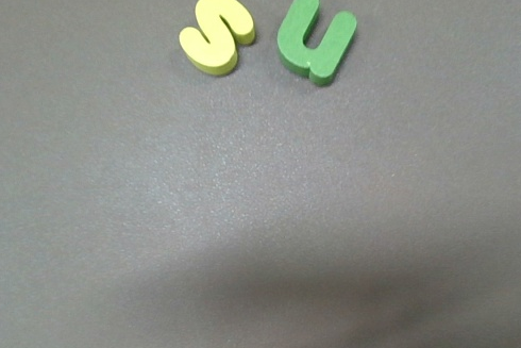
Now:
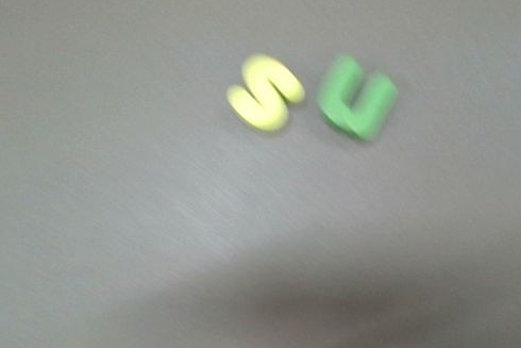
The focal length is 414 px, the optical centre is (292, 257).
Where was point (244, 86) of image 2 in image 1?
[192, 22]
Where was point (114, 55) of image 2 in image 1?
out of view
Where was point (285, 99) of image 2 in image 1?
[236, 36]
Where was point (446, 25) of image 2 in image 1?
out of view
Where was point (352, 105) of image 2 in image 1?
[311, 44]
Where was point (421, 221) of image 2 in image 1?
[387, 169]
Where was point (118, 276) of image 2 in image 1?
[62, 234]
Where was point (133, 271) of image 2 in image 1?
[78, 229]
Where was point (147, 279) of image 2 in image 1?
[93, 236]
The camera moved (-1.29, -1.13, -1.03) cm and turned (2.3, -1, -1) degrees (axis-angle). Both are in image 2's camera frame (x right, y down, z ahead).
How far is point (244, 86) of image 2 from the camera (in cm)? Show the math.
In image 1: (192, 22)
Lens distortion: small
Corrected for the turn = (192, 22) rotated by (-2.3, 1, 1) degrees = (206, 43)
Shift in y = 43 - 86 = -43 px
Pixels from centre = 43 - 257 = -214 px
Depth = (focal length * move down - pixels from centre * move ahead) / shift = (414 * (-1.13) - (-214) * (-1.03)) / (-43) = (-467.82 - 220.42) / (-43) = -688.24 / (-43) = 16.0 cm
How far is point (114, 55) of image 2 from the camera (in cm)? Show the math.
In image 1: out of view, so can't triangulate
Depth by eye: about 16.0 cm
